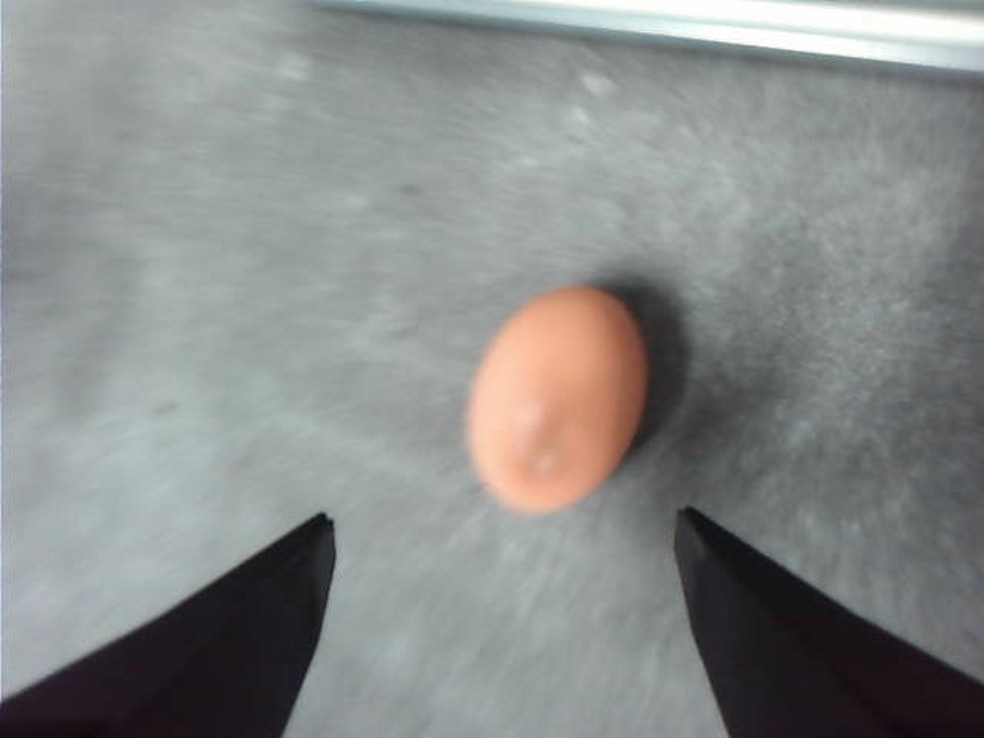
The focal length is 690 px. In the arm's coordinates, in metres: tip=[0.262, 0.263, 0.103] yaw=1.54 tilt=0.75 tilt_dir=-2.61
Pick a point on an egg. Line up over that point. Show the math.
Egg: pixel (558, 388)
Where the gripper would land: (630, 537)
Offset right in the picture: about -0.006 m
Offset up in the picture: about 0.035 m
Picture right, in the arm's axes = (cos(yaw), sin(yaw)) = (cos(1.54), sin(1.54)) = (0.031, 1.000)
Picture up, in the arm's axes = (-sin(yaw), cos(yaw)) = (-1.000, 0.031)
Move = offset right * picture right + offset up * picture up = -0.006 * (0.031, 1.000) + 0.035 * (-1.000, 0.031) = (-0.035, -0.005) m
Target = tip + move = (0.262, 0.263) + (-0.035, -0.005) = (0.227, 0.258) m
Length of the move = sqrt((-0.035)^2 + (-0.005)^2) = 0.035 m
Lined up to begin with (within 0.02 m)? 0.035 >= 0.02, so no
